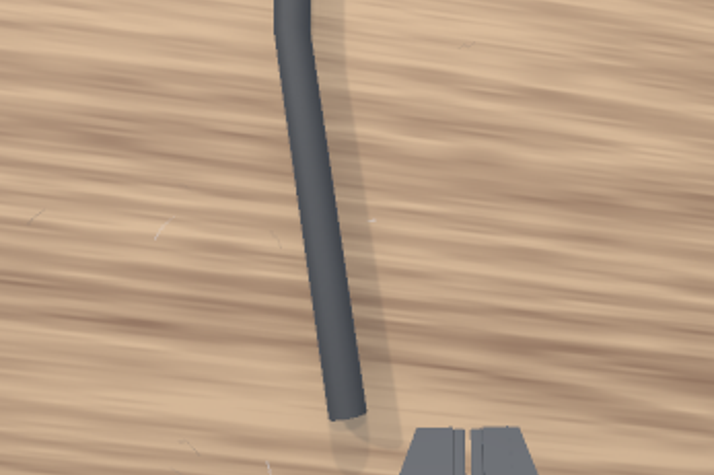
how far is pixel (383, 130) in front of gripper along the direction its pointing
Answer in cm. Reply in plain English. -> Moving straight along its axis, the tool tip reaches the level of pixel (383, 130) after 6 cm.
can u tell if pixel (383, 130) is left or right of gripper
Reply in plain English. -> Relative to my fingers, pixel (383, 130) is on my left.
